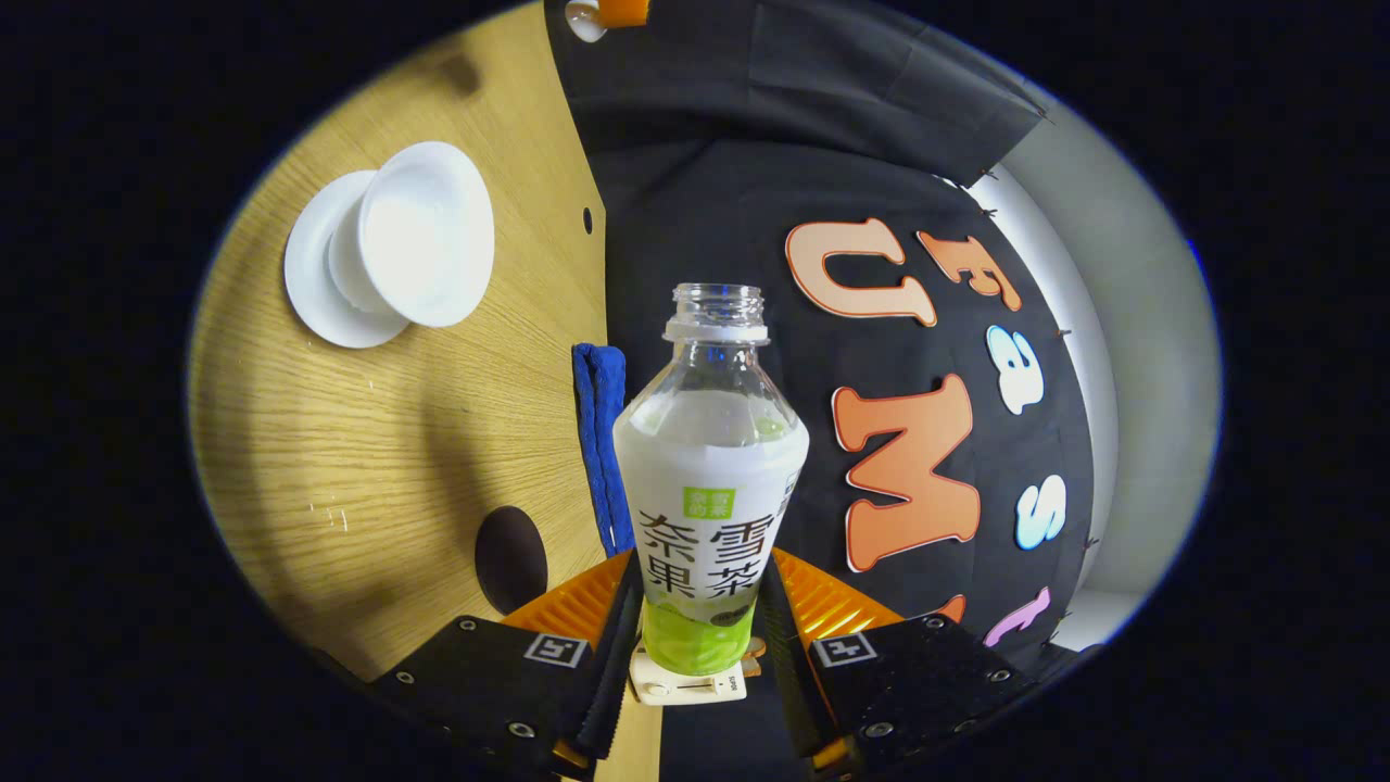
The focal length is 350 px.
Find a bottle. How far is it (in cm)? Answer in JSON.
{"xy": [711, 441], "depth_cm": 8.3}
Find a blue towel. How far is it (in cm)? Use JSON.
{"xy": [601, 365], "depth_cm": 39.8}
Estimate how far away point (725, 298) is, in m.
0.088
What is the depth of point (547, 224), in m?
0.375
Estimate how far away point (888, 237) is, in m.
0.662
